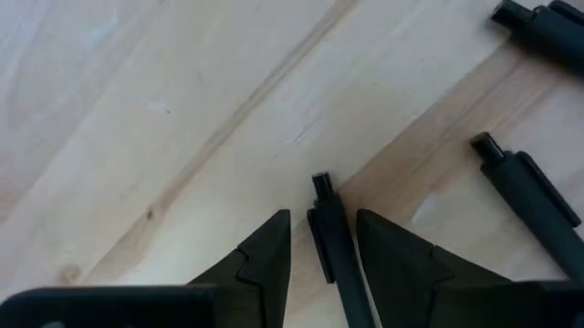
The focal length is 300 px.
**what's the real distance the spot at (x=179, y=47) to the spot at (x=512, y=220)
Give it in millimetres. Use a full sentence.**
distance from the spot at (x=179, y=47) to the spot at (x=512, y=220) is roughly 137 millimetres

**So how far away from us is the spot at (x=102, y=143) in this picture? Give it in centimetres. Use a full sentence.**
The range from the camera to the spot at (x=102, y=143) is 12.7 centimetres.

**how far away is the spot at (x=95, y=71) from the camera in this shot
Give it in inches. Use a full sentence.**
The spot at (x=95, y=71) has a depth from the camera of 4.8 inches.

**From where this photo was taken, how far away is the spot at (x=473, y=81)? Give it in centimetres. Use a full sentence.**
The distance between the lens and the spot at (x=473, y=81) is 9.6 centimetres.

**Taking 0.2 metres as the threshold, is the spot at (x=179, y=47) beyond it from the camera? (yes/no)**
No

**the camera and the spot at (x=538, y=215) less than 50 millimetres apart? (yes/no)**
No

